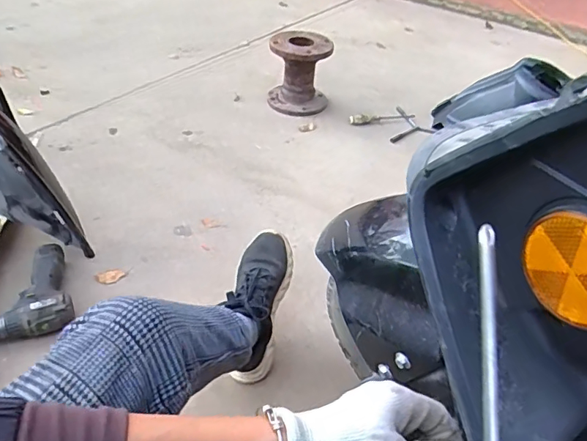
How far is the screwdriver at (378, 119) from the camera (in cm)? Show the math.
Opposite edges: (349, 117), (414, 117)
Physical size across the line of sight ≈ 18.8 cm
Size in the image = 414 - 349 = 65 px
Focal length ≈ 490 px
Distance = focal length * physical size / size in the image = 490 * 18.8 / 65 = 141.7 cm
